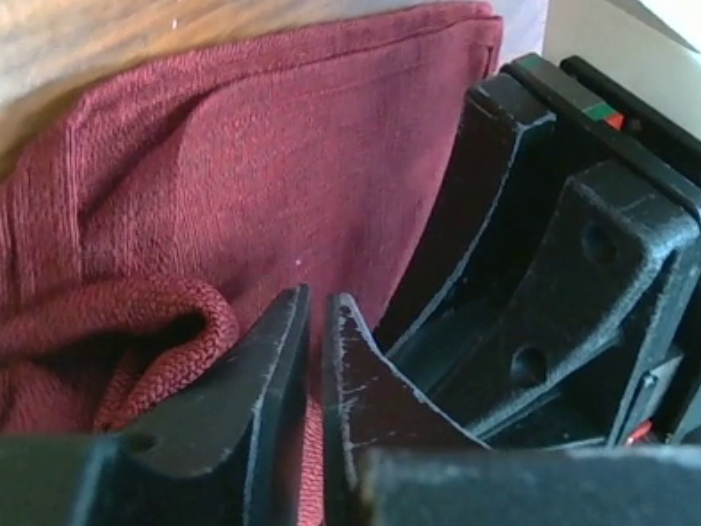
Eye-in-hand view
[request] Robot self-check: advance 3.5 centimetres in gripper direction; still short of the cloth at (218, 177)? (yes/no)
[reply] no
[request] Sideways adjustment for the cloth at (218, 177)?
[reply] Probably 0.020 metres to the left.
